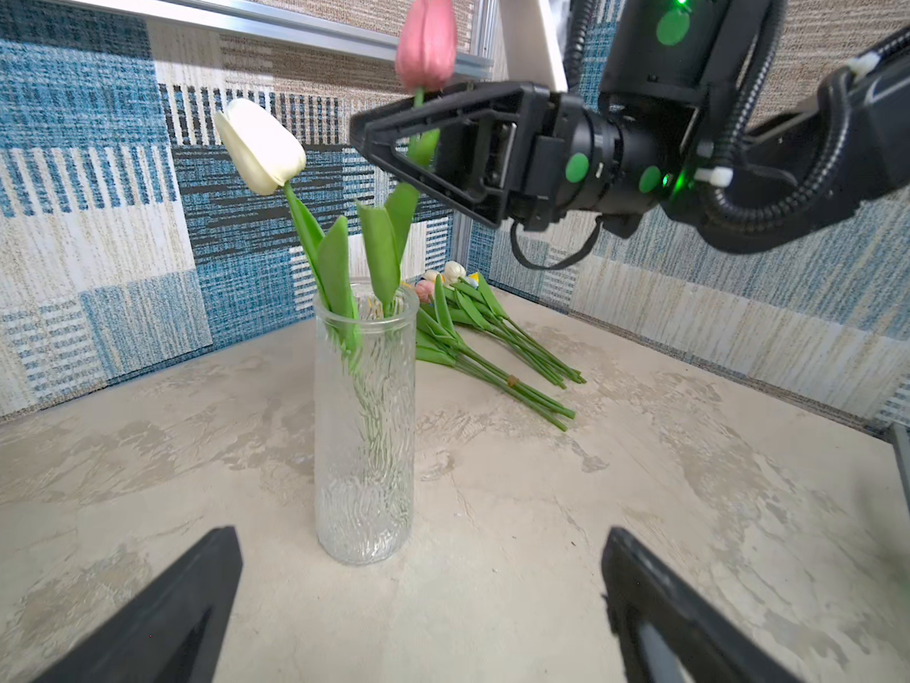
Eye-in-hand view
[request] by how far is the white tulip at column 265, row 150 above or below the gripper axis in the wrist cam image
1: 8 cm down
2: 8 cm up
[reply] 2: 8 cm up
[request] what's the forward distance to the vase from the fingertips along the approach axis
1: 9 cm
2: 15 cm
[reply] 2: 15 cm
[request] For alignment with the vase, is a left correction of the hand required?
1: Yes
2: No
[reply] 1: Yes
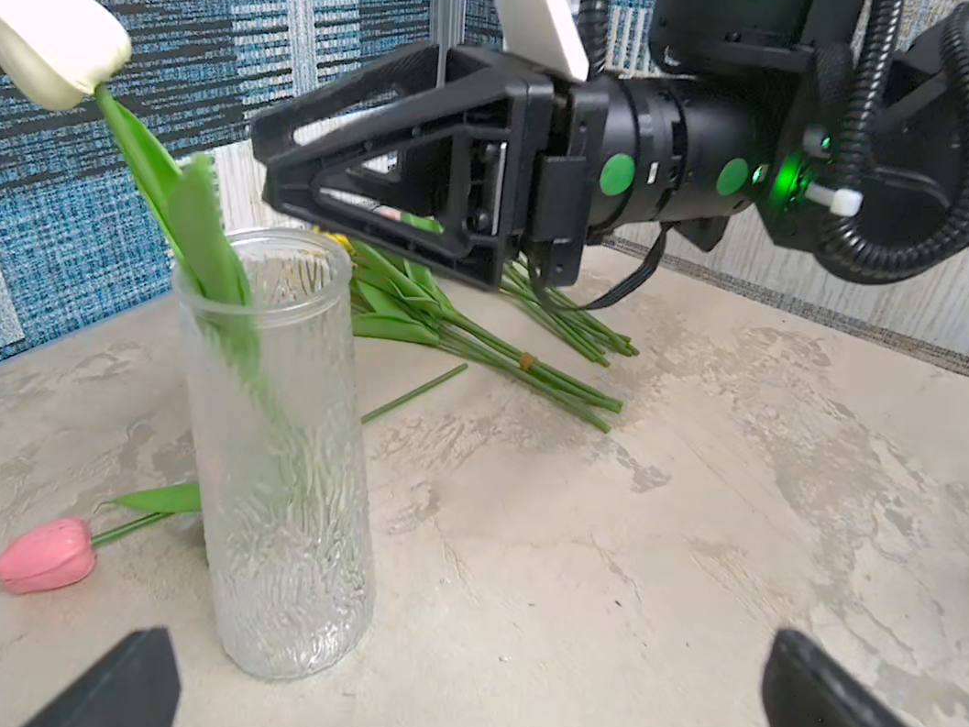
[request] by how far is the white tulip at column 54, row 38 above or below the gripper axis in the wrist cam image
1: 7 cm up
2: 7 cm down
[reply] 1: 7 cm up
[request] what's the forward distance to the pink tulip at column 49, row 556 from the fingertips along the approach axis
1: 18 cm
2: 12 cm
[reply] 1: 18 cm
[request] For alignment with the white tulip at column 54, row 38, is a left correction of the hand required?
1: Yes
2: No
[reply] 1: Yes
